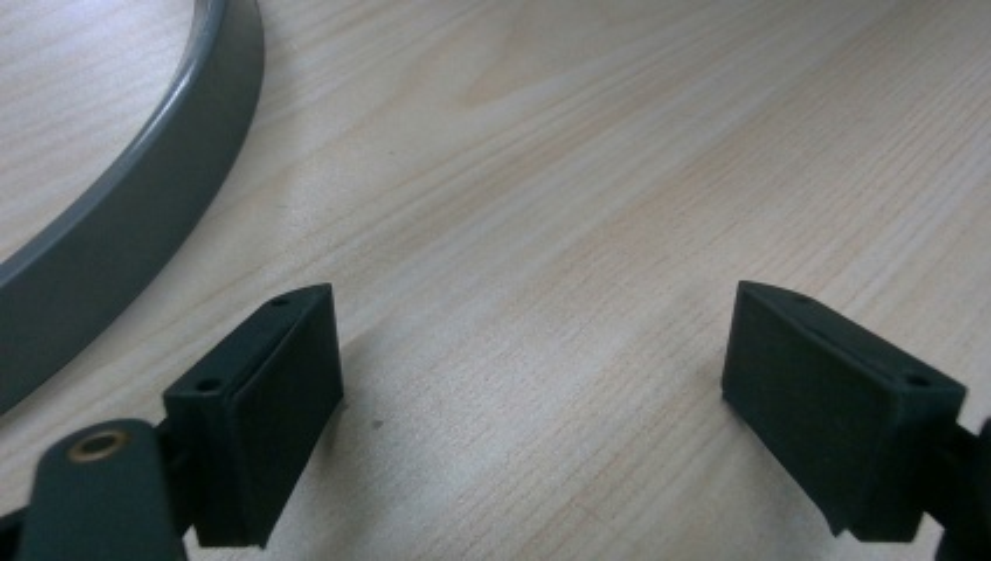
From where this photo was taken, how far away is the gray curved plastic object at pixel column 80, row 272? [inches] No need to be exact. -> ~4 inches
